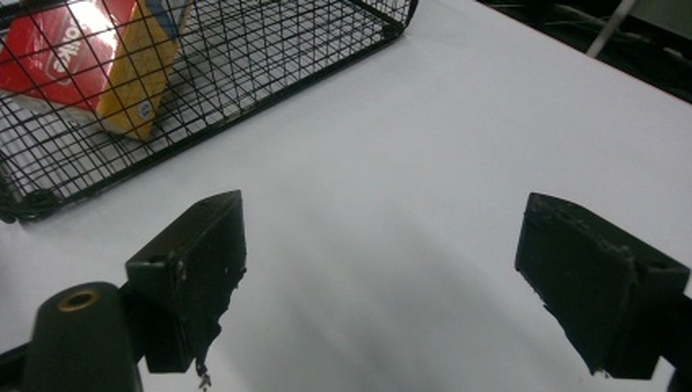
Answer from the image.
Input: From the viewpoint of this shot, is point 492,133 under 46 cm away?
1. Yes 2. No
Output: 1. Yes
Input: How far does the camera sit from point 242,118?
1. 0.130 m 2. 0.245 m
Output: 2. 0.245 m
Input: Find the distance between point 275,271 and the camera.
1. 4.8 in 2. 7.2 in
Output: 2. 7.2 in
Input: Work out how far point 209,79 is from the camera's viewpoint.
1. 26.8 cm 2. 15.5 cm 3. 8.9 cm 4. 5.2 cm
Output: 1. 26.8 cm
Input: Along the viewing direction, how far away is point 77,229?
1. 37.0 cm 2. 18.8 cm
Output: 2. 18.8 cm
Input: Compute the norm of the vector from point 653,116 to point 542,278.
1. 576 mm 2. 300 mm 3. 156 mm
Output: 2. 300 mm
